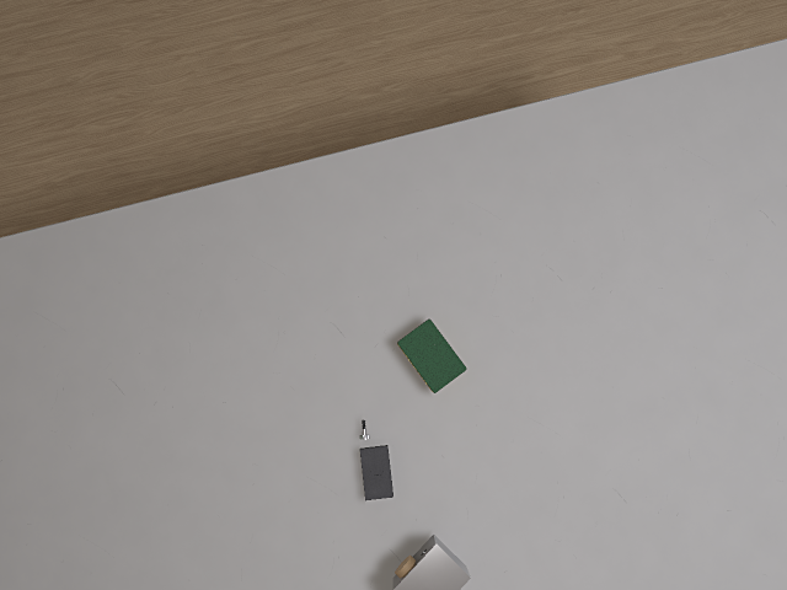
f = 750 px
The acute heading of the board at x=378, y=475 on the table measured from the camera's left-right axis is 83°.
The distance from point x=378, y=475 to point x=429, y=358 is 18 cm.
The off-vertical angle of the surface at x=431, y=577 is 90°.
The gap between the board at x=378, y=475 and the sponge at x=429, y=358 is 10 cm.
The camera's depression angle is 83°.
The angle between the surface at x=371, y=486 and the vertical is 90°.
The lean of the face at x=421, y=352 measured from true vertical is 90°.
